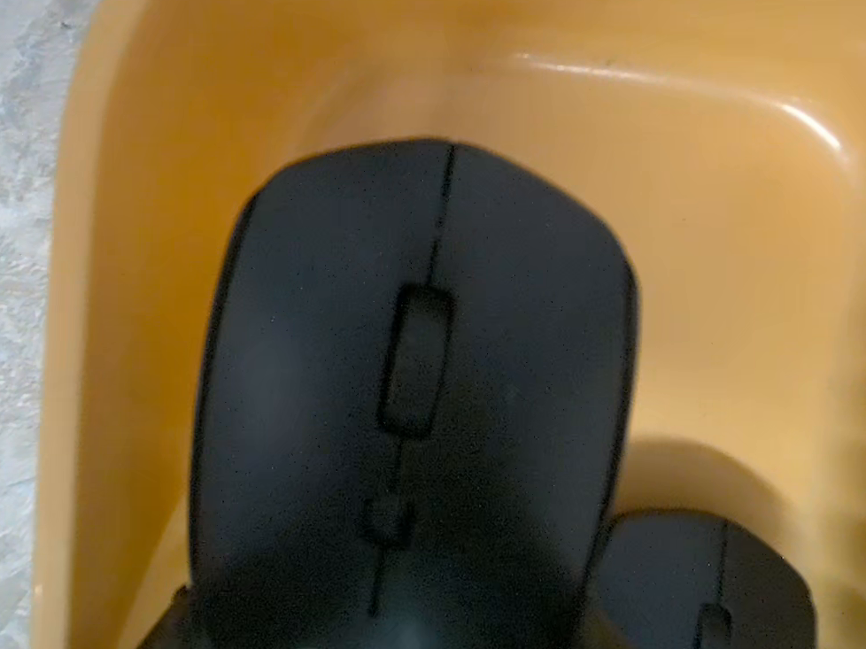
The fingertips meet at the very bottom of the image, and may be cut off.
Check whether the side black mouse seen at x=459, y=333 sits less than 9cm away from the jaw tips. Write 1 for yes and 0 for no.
1
